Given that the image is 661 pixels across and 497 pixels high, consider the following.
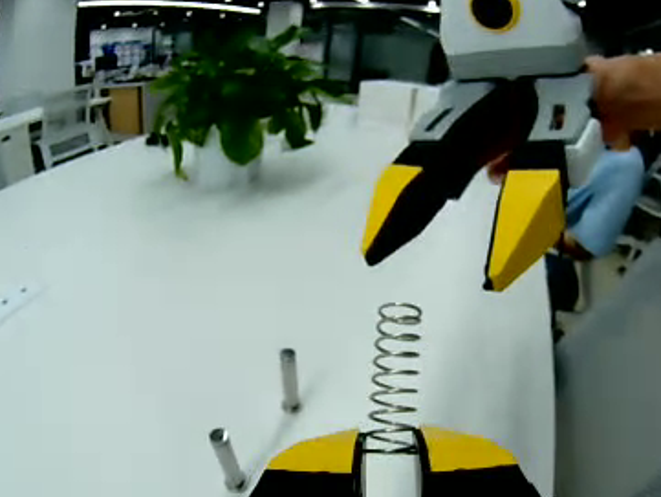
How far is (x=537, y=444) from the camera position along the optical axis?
248mm

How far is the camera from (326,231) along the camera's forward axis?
0.577 m

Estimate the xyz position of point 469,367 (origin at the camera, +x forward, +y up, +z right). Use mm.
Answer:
(333, -112, 127)

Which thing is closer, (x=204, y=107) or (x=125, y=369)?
(x=125, y=369)

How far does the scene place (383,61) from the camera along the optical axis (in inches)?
203.09

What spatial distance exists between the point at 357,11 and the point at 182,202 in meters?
5.795

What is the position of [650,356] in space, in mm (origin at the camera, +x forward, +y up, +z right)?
(230, -91, 261)

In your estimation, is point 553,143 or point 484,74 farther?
point 484,74

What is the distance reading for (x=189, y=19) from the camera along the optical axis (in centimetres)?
529.3

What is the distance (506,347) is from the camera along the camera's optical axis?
355mm

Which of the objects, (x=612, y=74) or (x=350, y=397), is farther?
(x=350, y=397)

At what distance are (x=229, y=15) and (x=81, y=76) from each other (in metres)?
2.585

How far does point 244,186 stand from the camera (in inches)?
29.06

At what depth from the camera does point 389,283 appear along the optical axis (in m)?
0.457

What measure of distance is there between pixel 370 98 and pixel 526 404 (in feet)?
4.777

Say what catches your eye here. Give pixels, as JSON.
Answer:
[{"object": "spring", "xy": [394, 375]}]

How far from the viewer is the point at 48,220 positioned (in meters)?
0.585

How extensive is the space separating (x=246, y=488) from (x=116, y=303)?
272mm
